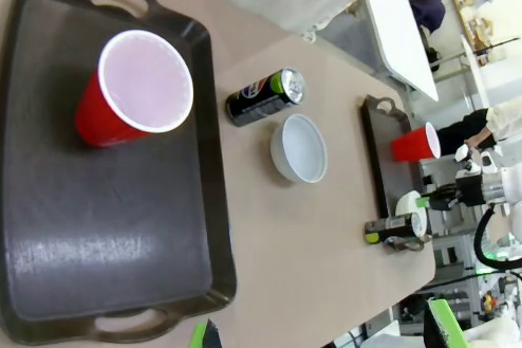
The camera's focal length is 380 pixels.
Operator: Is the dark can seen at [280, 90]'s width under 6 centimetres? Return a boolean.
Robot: true
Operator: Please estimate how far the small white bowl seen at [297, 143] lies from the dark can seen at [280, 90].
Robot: 16.4 centimetres or so.
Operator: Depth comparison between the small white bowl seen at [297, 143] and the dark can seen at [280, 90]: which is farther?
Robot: The small white bowl is further.
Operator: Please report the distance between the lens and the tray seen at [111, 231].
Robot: It's 36.0 centimetres away.
